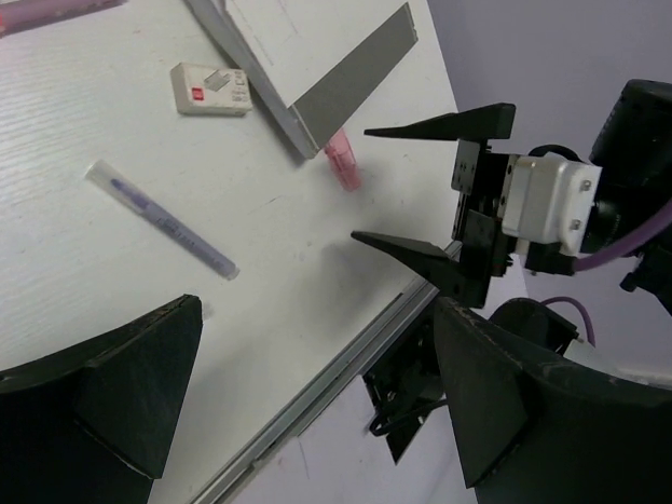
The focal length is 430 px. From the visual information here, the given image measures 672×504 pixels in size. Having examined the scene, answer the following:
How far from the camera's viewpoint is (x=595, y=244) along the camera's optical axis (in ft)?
0.965

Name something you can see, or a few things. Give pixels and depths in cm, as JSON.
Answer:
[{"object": "pink marker", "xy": [340, 164], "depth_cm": 40.0}]

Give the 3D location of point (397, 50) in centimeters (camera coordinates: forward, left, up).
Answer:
(45.5, -6.6, 21.6)

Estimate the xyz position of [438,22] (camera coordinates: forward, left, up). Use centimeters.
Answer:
(57.4, -13.8, 31.0)

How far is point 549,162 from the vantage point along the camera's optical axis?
20.5 centimetres

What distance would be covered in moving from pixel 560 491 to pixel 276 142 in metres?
0.329

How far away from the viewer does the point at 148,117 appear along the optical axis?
282mm

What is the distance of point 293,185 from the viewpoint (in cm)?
37.0

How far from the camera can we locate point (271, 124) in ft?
1.165

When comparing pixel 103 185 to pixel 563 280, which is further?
pixel 563 280

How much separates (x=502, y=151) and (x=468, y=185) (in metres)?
0.339

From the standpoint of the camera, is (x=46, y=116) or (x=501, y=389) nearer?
(x=501, y=389)

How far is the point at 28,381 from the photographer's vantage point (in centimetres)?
7.2

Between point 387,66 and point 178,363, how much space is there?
0.401 m

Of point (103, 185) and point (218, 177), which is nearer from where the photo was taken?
point (103, 185)

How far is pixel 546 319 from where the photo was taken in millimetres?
403

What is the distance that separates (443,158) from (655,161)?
0.979 feet

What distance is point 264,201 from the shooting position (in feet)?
1.139
